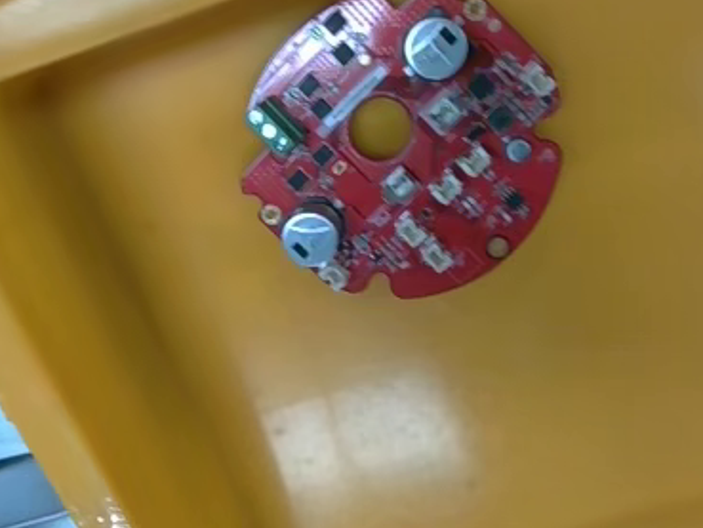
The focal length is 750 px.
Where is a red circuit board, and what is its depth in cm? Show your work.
Pixel: (475, 170)
Edge pixels: (296, 32), (513, 249)
Apparent size = √((513 − 296)² + (249 − 32)²) = 307 px
True size ≈ 9.1 cm
Depth = focal length × true size ÷ apparent size = 750 × 9.1 ÷ 307 = 22.2 cm
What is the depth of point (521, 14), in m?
0.213
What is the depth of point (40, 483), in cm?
26.3
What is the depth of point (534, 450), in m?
0.276
